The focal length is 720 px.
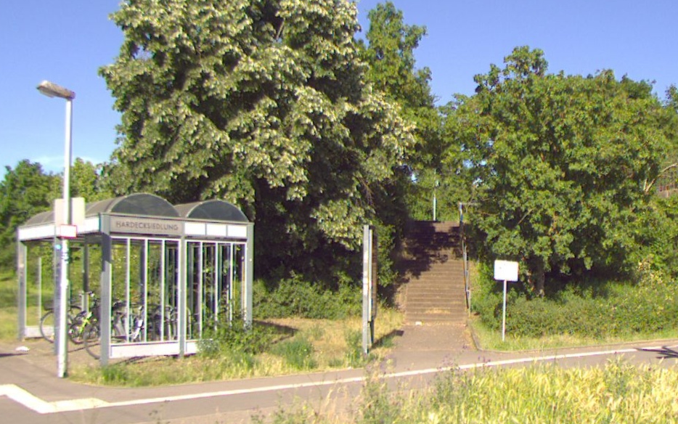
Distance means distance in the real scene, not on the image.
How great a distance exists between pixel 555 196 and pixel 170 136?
32.1 ft

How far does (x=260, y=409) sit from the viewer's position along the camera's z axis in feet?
29.2

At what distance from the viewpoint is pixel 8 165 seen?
6889cm

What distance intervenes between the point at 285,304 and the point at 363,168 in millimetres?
4934

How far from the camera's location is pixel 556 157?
19.6m

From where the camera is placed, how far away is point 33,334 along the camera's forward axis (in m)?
17.6

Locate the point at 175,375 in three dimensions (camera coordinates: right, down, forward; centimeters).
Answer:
(-263, 256, 1186)

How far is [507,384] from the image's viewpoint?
655 cm

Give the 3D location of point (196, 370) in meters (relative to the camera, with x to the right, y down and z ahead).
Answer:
(-2.39, 2.60, 12.39)

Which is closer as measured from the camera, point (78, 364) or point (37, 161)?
point (78, 364)

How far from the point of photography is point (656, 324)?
20.1 meters

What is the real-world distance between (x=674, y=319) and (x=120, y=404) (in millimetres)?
17741

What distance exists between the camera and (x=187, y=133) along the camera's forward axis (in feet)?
58.3

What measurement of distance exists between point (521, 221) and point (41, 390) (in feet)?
41.9

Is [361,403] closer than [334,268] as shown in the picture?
Yes

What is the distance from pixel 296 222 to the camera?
2037cm

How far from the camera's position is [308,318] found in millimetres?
20489

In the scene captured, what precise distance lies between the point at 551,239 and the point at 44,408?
1379 centimetres

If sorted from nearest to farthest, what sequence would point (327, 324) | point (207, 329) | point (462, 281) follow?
1. point (207, 329)
2. point (327, 324)
3. point (462, 281)

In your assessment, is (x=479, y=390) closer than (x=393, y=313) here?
Yes

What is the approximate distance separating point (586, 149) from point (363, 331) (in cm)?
716

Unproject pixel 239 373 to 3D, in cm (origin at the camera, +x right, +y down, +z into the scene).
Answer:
(-166, 262, 1221)

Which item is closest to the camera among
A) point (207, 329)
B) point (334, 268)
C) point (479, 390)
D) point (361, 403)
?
point (479, 390)
